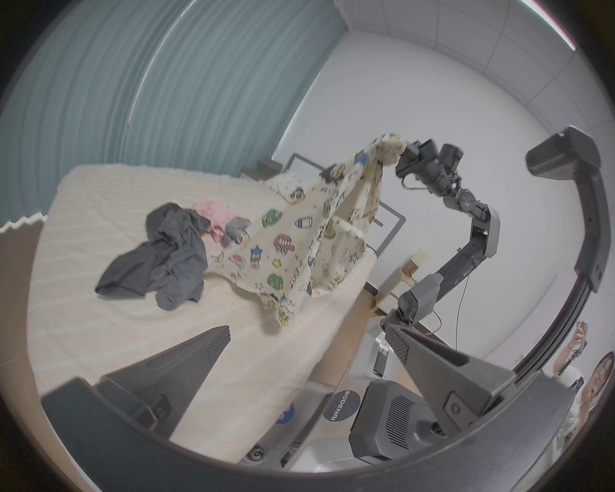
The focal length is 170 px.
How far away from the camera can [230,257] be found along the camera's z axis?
0.415 metres

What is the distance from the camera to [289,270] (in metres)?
0.370

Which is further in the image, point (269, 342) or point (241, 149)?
point (241, 149)

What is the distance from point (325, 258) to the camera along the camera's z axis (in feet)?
1.299

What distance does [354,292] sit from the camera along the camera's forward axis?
2.570ft

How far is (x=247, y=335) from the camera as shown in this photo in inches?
14.54

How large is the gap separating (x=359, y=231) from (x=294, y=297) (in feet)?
0.630

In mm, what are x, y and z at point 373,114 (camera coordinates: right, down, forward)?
(692, -1347, 1358)

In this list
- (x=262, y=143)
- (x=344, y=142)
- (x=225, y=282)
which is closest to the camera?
(x=225, y=282)

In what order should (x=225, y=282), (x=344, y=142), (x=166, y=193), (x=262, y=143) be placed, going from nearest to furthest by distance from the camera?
1. (x=225, y=282)
2. (x=166, y=193)
3. (x=344, y=142)
4. (x=262, y=143)

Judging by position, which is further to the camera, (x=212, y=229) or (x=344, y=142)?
(x=344, y=142)

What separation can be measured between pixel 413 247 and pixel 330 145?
4.458ft

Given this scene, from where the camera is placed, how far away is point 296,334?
0.441m

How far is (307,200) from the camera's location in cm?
32.3

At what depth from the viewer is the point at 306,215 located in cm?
32.8

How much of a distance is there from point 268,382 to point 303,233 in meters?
0.337

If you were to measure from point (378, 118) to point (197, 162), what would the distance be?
6.007 ft

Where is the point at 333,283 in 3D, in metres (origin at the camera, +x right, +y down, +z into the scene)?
(0.072, 0.099, 0.427)

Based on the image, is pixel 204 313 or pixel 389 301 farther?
pixel 389 301

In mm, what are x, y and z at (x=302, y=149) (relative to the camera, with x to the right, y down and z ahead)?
(-37, -1140, 1802)

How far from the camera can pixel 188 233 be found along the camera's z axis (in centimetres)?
42.3

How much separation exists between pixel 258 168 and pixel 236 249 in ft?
6.427

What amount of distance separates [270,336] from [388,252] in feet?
4.857
